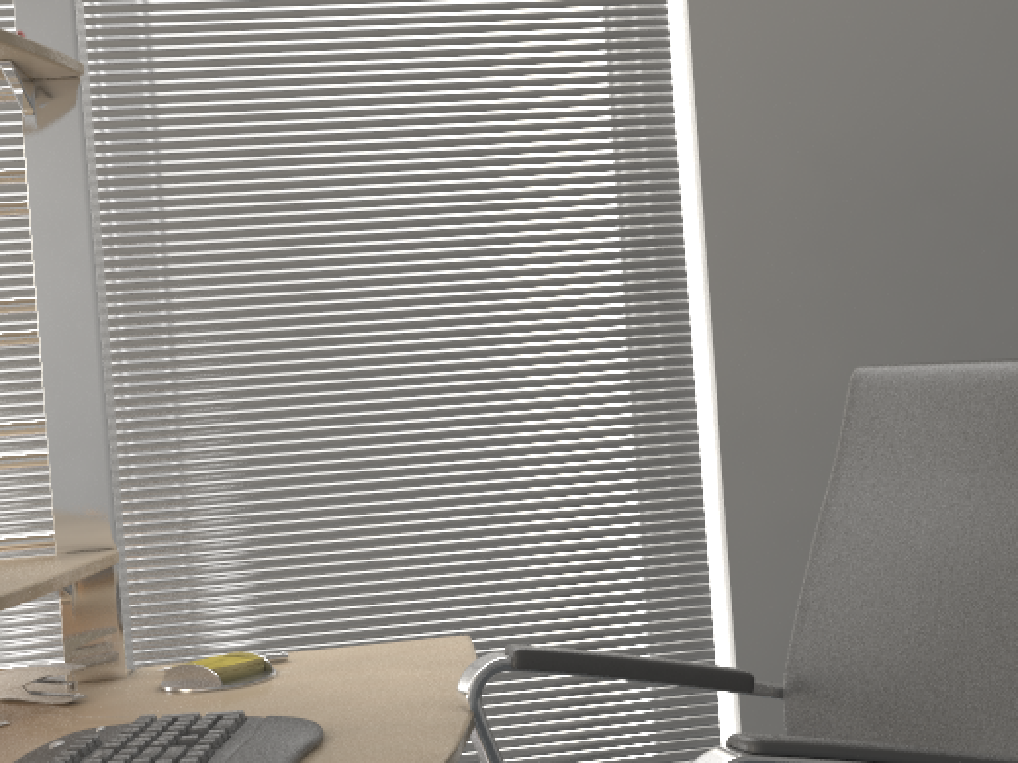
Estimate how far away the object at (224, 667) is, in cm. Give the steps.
Opposite edges: (164, 677), (286, 661)
Physical size ≈ 15.0 cm
Size in the image = √((286 - 164)² + (677 - 661)²) = 123 px
Focal length ≈ 1740 px
Depth = focal length × physical size / size in the image = 1740 × 15.0 / 123 = 212.2 cm
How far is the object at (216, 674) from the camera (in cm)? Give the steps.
Opposite edges: (161, 682), (286, 657)
Physical size ≈ 15.0 cm
Size in the image = √((286 - 161)² + (682 - 657)²) = 127 px
Depth = focal length × physical size / size in the image = 1740 × 15.0 / 127 = 205.5 cm
